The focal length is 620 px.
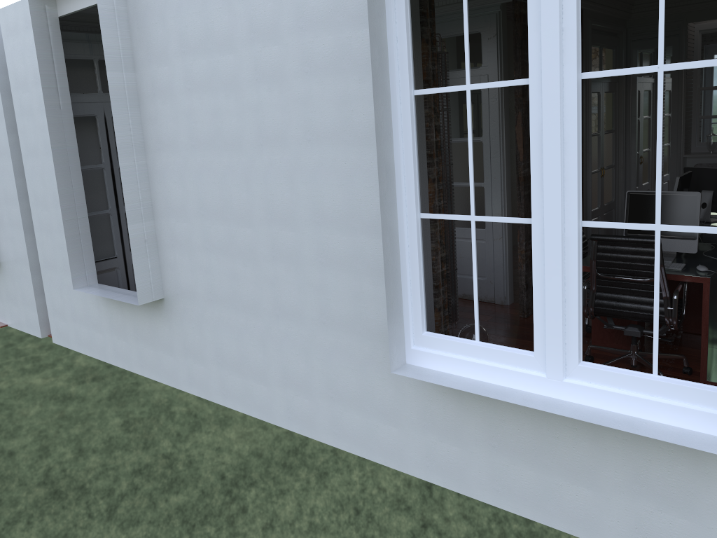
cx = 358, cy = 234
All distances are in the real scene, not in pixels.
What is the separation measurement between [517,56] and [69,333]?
4.62 metres

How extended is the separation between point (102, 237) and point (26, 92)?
5.11 feet

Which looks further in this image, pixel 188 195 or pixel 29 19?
pixel 29 19

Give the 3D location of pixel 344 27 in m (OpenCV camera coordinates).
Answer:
(-0.07, -1.01, 3.02)

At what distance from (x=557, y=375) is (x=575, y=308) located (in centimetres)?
30

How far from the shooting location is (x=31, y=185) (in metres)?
5.54

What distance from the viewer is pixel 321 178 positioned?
3.30 meters

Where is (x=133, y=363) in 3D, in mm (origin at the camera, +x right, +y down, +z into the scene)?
(-1802, 1031, 4962)

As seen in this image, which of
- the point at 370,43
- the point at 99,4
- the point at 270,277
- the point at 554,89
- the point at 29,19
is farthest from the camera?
the point at 29,19

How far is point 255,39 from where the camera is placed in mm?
3427

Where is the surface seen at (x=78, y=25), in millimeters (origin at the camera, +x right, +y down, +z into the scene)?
(-2609, -1941, 5767)

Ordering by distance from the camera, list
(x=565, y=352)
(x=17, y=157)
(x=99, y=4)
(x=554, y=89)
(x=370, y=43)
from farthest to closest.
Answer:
(x=17, y=157), (x=99, y=4), (x=370, y=43), (x=565, y=352), (x=554, y=89)

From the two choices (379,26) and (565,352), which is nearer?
(565,352)

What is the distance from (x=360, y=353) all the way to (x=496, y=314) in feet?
8.84

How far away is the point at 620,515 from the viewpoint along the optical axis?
2.58 meters

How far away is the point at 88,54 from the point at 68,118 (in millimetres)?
1082

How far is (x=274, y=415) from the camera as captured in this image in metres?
3.93

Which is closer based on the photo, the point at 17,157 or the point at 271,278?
the point at 271,278

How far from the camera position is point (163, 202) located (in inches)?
169

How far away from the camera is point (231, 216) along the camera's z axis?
12.6ft

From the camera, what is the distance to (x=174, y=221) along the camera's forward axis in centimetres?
423

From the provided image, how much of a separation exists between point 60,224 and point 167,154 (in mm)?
1801

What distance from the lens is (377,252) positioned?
3153 mm
